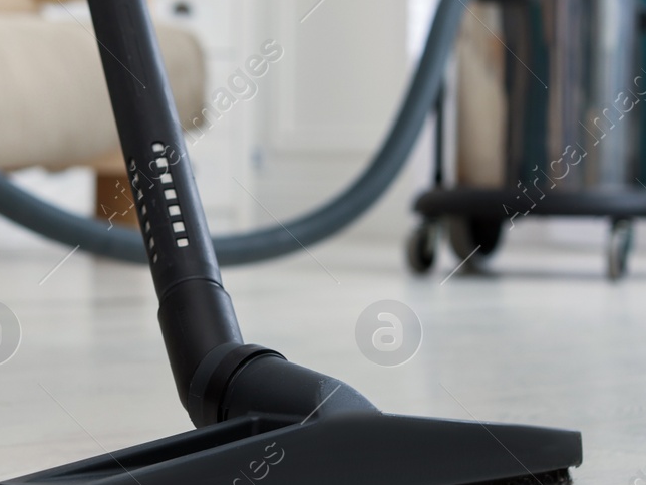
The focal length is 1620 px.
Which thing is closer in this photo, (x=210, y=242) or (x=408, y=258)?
(x=210, y=242)

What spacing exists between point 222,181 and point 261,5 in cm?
61

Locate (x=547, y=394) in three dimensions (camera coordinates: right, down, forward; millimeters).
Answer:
(168, 114, 1251)

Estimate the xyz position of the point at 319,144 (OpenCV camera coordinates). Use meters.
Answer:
(-0.01, -0.27, 4.46)

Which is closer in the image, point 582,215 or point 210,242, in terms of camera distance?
point 210,242

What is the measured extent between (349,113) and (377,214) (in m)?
0.29

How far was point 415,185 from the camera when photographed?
417 centimetres

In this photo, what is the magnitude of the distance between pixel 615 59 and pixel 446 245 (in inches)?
36.9

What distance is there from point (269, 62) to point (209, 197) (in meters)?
0.51

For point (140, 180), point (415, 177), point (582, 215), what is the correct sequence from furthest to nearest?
1. point (415, 177)
2. point (582, 215)
3. point (140, 180)

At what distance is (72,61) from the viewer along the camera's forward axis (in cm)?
279

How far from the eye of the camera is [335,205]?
2.20 meters

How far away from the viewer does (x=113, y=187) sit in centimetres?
320

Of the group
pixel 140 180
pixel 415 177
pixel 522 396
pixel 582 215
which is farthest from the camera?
pixel 415 177

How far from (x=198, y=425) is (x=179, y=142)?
0.15 meters

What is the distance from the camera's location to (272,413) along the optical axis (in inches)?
28.7

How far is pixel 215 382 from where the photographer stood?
0.76 metres

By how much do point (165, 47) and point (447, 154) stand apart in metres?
1.30

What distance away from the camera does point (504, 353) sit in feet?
5.03

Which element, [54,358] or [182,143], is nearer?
[182,143]

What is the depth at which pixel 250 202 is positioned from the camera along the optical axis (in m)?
4.40

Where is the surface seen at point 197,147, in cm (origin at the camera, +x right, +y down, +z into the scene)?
(-32, -24, 415)

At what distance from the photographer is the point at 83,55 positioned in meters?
2.81
